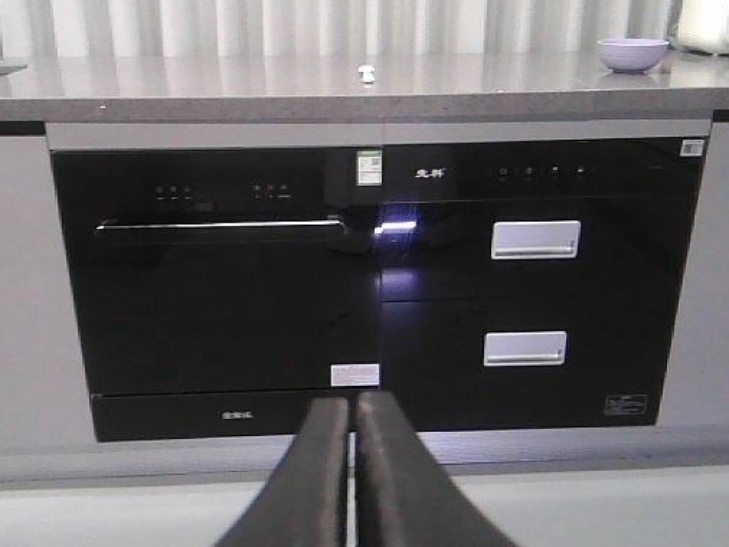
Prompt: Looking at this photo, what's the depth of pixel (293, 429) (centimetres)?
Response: 149.4 centimetres

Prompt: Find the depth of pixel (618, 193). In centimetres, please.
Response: 133.1 centimetres

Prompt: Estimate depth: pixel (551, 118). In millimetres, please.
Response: 1262 millimetres

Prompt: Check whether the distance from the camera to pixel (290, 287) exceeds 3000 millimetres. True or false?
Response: false

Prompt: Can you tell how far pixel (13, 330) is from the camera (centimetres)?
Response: 134.9 centimetres

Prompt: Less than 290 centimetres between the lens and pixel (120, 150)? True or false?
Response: true

